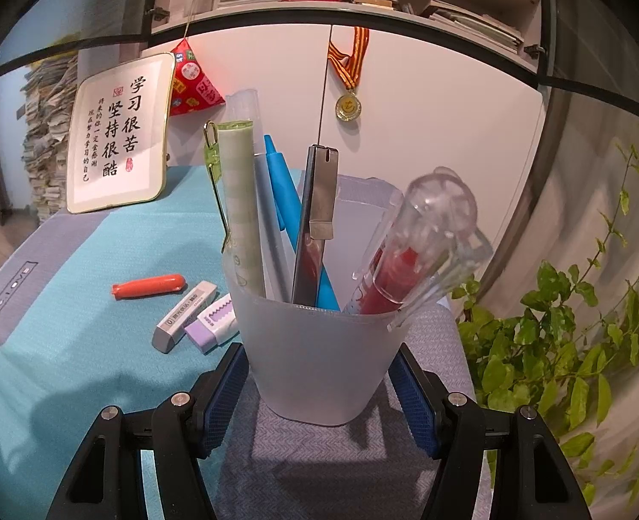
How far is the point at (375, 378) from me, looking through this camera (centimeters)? I'd say 9.8cm.
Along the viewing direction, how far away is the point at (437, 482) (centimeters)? Depth: 4.0cm.
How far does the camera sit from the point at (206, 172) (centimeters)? It's 39.7cm away.
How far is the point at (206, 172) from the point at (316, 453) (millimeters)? roughly 423mm
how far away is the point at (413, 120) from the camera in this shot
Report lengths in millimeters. Maybe 493mm.
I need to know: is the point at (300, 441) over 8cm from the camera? Yes.
